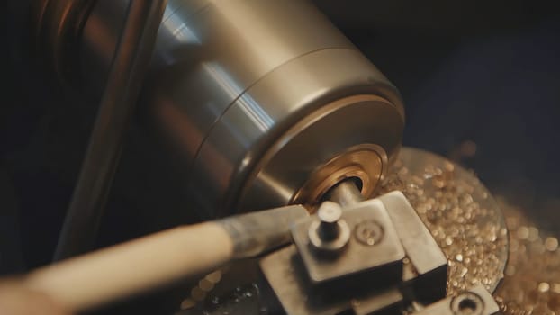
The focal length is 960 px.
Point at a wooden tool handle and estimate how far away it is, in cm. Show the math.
Position in the image: (133, 265)
Opposite edges: (25, 285), (230, 240)
Size in the image = √((230 − 25)² + (285 − 240)²) = 210 px
Real size ≈ 7.3 cm
Distance from the camera = focal length × real size ÷ size in the image = 960 × 7.3 ÷ 210 = 33.4 cm
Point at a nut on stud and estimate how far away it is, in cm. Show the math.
Position in the image: (329, 229)
Opposite edges: (328, 252), (329, 202)
Size in the image = √((329 − 328)² + (252 − 202)²) = 50 px
Real size ≈ 2.1 cm
Distance from the camera = focal length × real size ÷ size in the image = 960 × 2.1 ÷ 50 = 40.3 cm
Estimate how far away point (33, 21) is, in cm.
52.6
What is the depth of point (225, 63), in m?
0.446
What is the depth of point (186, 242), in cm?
34.9
